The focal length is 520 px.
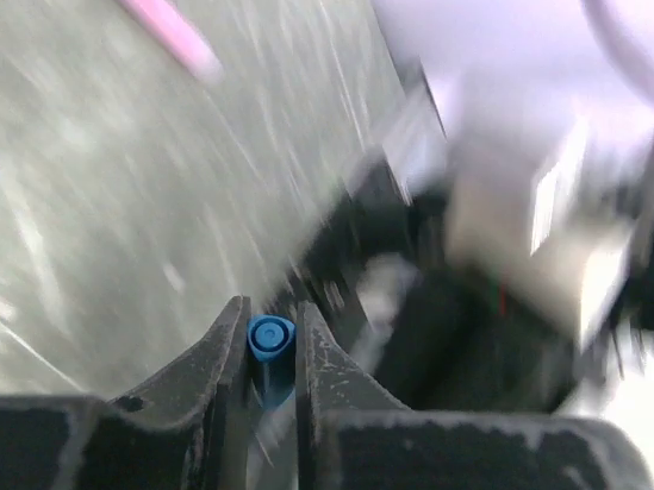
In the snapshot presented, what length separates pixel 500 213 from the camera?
16.5 centimetres

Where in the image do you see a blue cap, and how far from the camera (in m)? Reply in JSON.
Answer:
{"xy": [271, 347], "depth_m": 0.117}

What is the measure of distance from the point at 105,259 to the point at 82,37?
129 millimetres

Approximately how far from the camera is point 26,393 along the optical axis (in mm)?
245

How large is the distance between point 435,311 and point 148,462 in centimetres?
14.5

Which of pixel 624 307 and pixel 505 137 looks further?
pixel 624 307

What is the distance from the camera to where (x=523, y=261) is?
17.7cm

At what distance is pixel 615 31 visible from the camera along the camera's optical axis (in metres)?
0.579

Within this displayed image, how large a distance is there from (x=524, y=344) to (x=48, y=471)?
155mm

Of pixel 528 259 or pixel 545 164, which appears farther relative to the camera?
pixel 528 259

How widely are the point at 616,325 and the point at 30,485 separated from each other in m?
0.241

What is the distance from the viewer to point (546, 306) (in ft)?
0.569

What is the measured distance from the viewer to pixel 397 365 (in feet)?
0.627

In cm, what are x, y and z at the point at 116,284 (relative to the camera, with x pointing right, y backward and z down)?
(-12.3, -29.2, 2.3)

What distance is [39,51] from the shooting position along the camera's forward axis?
265 mm

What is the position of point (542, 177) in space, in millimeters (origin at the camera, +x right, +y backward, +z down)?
(58, -141, -18)

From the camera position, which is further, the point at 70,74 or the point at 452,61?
the point at 452,61

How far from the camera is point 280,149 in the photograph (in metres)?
0.432
